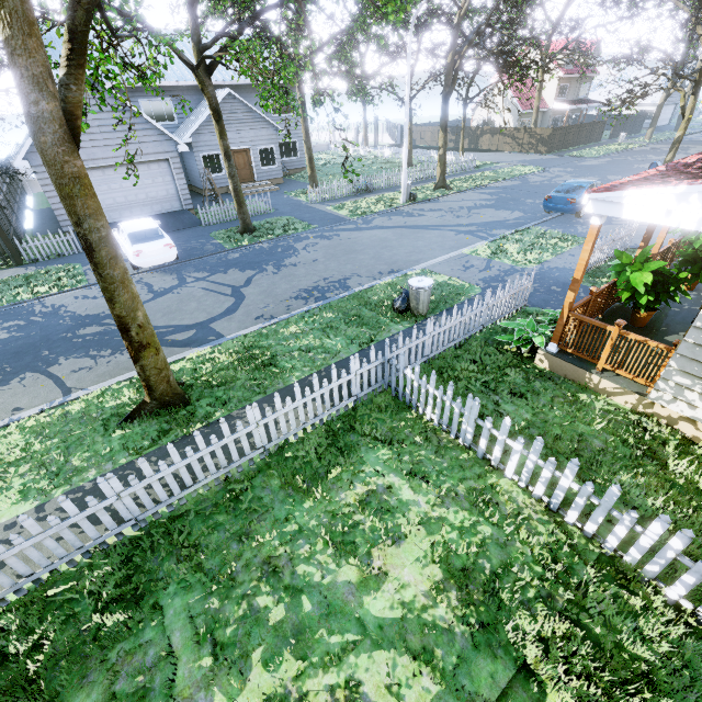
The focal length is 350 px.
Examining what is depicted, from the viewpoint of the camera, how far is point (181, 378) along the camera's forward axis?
26.5 feet

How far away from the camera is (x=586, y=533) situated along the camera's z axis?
4.61m

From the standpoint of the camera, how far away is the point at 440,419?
6254 millimetres

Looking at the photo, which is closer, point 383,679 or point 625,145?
point 383,679

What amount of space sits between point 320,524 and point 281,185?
26.0 meters

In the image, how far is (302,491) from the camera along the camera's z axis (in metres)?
5.41

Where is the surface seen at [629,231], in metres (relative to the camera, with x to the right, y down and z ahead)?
(9.71, -4.16, 12.26)

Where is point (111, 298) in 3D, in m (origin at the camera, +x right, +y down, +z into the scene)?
(-3.93, -0.86, 5.76)

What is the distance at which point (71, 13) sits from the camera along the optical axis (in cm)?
436

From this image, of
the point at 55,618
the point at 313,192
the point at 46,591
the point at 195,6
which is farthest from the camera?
the point at 313,192

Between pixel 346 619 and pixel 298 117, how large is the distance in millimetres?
32763

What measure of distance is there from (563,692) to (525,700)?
14.8 inches

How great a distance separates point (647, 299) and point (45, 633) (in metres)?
11.3

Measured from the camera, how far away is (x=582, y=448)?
5727 millimetres

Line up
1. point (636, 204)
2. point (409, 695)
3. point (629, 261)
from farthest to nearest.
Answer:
1. point (629, 261)
2. point (636, 204)
3. point (409, 695)

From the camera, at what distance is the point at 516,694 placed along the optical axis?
11.4 ft

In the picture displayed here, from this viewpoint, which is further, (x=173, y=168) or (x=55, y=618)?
(x=173, y=168)

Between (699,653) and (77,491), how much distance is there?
828 centimetres

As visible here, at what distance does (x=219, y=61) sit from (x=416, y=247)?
9388mm

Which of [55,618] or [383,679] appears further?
[55,618]

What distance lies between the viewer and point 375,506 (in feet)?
16.9

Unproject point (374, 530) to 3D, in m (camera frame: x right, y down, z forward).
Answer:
(0.33, 2.48, 4.85)

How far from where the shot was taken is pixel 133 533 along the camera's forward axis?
5.07 metres
